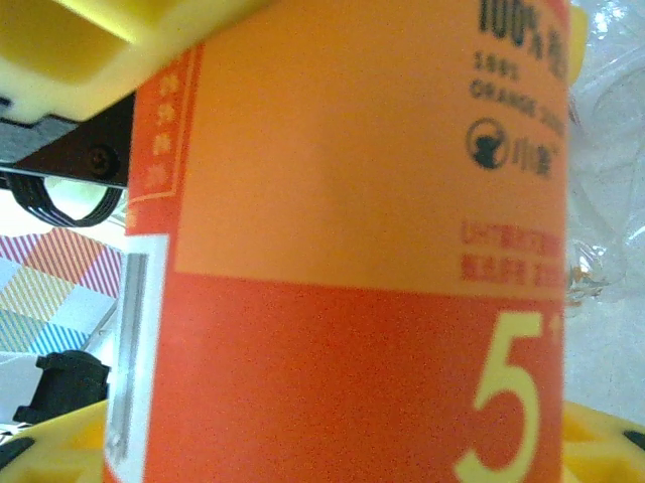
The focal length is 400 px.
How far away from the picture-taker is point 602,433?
6.1cm

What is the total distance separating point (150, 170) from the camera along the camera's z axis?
5.7 centimetres

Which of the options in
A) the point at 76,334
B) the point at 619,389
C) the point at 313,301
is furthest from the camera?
the point at 76,334

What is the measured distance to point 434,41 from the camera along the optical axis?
53 mm

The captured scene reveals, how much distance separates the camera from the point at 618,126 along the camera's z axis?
272 mm

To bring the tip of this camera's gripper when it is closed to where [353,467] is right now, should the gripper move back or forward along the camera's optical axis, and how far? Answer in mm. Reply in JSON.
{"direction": "back", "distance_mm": 44}

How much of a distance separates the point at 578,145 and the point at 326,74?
304mm

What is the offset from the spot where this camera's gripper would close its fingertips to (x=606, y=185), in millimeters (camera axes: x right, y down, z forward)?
(190, -73, 167)

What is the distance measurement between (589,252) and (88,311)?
2.464 ft

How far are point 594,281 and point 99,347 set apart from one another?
73.0cm

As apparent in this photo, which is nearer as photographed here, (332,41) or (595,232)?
(332,41)

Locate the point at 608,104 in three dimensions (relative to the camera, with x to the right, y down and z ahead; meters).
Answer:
(0.210, -0.100, 0.283)

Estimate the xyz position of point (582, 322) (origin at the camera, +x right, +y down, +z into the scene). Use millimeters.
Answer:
(157, 47, 233)

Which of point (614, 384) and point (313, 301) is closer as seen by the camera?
point (313, 301)

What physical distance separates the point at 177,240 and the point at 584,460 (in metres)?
0.064

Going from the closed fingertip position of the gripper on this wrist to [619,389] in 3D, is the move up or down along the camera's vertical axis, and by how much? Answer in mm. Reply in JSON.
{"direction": "down", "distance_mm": 43}

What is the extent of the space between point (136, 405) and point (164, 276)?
0.017 m

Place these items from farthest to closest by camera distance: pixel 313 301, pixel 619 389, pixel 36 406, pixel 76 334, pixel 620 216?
pixel 76 334 > pixel 36 406 > pixel 620 216 > pixel 619 389 > pixel 313 301

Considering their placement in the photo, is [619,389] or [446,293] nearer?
[446,293]

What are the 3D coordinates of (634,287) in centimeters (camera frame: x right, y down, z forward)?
(18.1, 2.5, 22.4)

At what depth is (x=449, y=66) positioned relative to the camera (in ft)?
0.175

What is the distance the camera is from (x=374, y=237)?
0.051 m

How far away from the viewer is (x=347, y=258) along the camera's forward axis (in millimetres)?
50

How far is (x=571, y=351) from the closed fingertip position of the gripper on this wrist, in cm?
20.4

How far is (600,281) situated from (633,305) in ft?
0.070

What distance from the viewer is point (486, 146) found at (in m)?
0.054

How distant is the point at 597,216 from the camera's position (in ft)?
0.835
